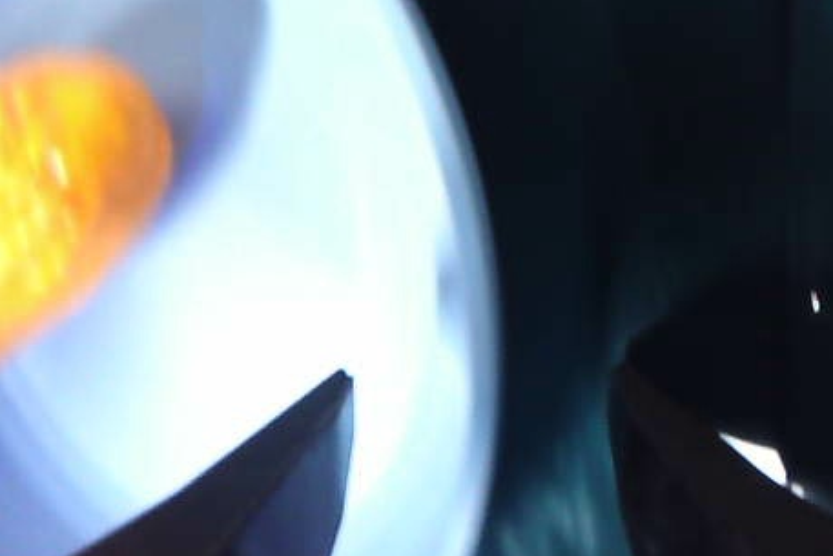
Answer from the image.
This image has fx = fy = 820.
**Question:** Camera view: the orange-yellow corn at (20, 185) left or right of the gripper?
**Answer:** left

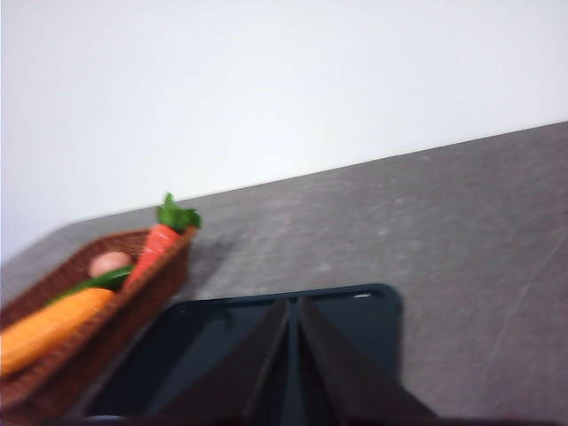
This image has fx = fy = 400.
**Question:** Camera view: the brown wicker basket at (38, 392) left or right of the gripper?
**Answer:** left

